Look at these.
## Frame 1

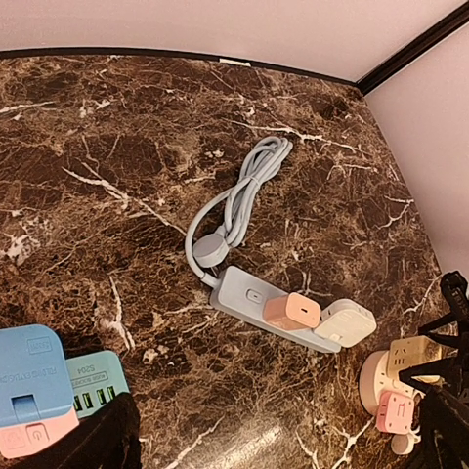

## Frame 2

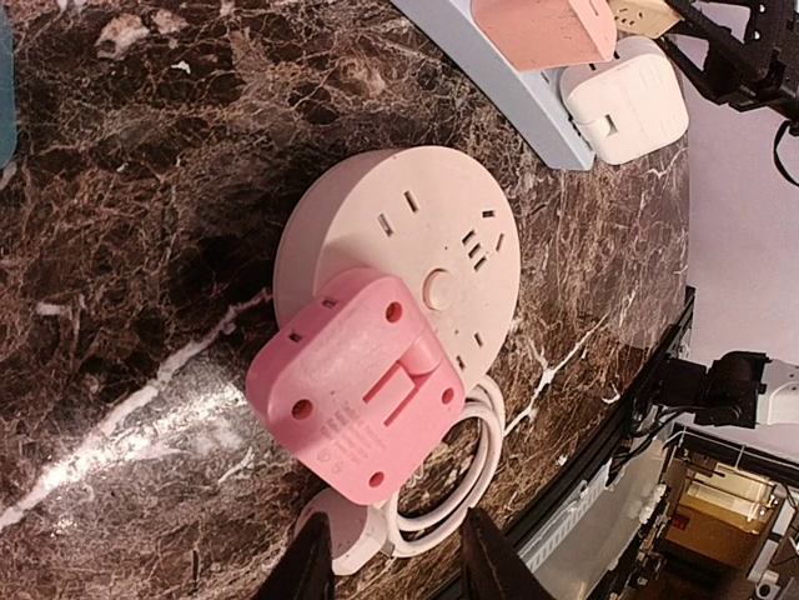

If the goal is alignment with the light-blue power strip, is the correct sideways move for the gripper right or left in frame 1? Left
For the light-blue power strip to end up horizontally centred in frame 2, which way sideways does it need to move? Left
